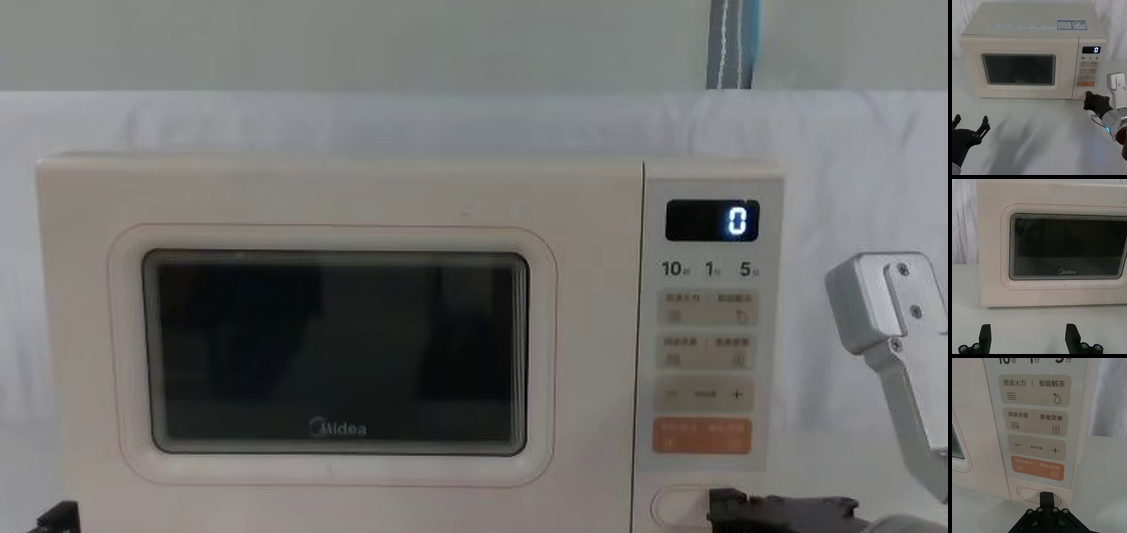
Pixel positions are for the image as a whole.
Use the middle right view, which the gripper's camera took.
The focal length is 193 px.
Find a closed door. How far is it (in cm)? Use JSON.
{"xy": [1071, 247], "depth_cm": 35.7}
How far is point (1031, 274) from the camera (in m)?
0.370
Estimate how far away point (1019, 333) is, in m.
0.341
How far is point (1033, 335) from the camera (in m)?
0.338
